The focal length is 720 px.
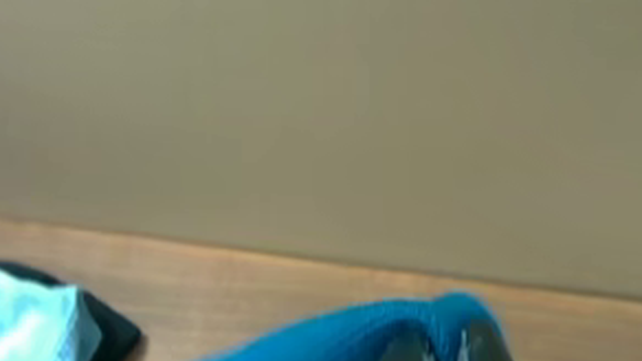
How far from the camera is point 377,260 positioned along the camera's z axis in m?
0.82

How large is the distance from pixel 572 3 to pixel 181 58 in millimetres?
341

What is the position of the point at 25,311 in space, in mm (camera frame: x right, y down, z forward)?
(-234, 103, 645)

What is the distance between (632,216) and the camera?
0.70 m

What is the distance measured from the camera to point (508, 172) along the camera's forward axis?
685 mm

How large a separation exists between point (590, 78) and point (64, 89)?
47.8 cm

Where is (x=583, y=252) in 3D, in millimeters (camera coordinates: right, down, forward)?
(285, 79, 753)

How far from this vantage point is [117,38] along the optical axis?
647 millimetres

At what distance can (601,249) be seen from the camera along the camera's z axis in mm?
746

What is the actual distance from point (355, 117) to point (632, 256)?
0.35 meters

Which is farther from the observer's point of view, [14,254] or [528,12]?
[14,254]

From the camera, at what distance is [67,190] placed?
2.664 ft

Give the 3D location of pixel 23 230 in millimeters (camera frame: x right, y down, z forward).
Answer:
(-315, 49, 851)

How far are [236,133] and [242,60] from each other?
0.09 metres

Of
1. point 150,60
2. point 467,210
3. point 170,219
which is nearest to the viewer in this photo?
point 150,60

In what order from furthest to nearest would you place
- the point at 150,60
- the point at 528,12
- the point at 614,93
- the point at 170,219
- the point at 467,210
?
the point at 170,219, the point at 467,210, the point at 150,60, the point at 614,93, the point at 528,12

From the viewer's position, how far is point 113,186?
0.79m

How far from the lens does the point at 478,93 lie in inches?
24.36

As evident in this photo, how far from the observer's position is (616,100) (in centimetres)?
59.6

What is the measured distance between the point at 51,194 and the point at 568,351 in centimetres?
57.4

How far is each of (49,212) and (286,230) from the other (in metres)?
0.26

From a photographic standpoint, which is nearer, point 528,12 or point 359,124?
point 528,12

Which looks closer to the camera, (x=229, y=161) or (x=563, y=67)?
(x=563, y=67)
